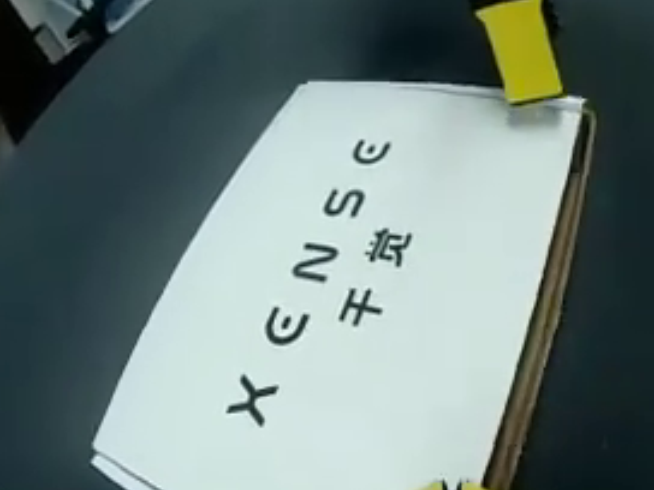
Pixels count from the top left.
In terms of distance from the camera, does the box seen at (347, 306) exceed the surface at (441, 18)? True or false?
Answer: false
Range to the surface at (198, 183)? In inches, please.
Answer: Looks like 12.3 inches.
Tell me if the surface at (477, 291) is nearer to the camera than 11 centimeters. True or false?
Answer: false
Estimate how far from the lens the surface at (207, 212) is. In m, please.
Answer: It's roughly 0.292 meters from the lens.
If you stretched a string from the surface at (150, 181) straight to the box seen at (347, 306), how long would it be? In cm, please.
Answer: Roughly 19.5 centimeters in a straight line.
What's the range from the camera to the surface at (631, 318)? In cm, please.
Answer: About 16.9 centimeters from the camera.
